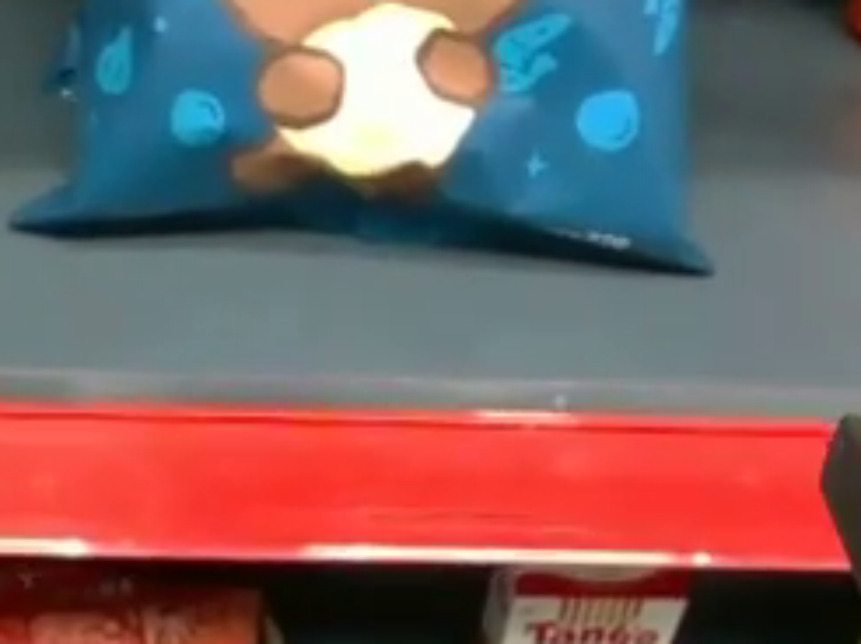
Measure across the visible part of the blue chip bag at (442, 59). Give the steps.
True size ≈ 17.7 cm
Edges: (71, 59), (684, 59)
Size in the image = 684 - 71 = 613 px
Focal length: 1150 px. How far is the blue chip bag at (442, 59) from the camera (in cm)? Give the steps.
Depth = focal length * true size / size in the image = 1150 * 17.7 / 613 = 33.2 cm
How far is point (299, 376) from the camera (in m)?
0.30
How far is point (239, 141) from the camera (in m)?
0.31
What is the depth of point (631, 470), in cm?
30.5
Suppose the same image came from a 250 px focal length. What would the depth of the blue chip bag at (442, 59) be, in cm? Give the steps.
Depth = focal length * true size / size in the image = 250 * 17.7 / 613 = 7.2 cm
